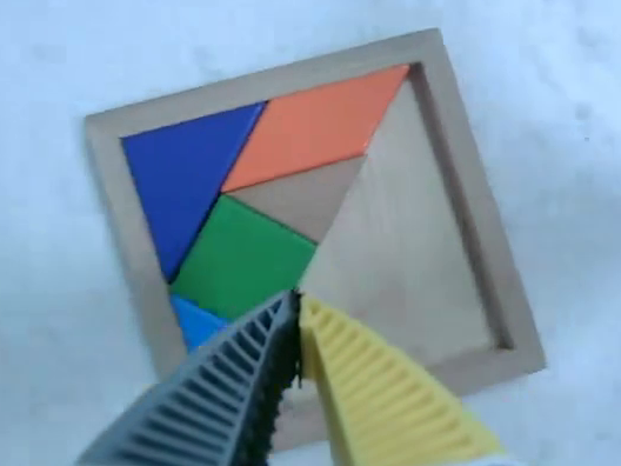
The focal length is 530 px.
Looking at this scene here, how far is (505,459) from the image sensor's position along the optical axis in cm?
7.6

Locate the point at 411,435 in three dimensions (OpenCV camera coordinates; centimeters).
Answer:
(1.6, 3.1, 8.3)

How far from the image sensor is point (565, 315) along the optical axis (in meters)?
0.186

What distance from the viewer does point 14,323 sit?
18.0 centimetres

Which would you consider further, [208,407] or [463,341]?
[463,341]

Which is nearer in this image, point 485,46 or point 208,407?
point 208,407

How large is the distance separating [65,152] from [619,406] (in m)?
0.210

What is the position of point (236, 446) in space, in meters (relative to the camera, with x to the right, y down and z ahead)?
(-0.011, 0.032, 0.082)

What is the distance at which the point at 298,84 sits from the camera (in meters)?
0.174

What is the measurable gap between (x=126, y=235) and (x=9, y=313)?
0.047 meters

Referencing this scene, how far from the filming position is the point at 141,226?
6.82 inches

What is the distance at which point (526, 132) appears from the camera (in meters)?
0.185

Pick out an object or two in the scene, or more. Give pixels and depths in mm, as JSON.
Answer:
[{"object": "blue triangle", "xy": [180, 172], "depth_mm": 172}, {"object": "green square", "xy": [245, 265], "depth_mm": 173}, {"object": "square wooden tray", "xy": [473, 205], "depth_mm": 182}]

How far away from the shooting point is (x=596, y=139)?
18.6 cm

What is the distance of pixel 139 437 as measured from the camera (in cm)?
8.4

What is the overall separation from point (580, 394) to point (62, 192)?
7.49 inches

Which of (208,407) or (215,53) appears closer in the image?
(208,407)

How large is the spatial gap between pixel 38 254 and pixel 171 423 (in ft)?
0.390
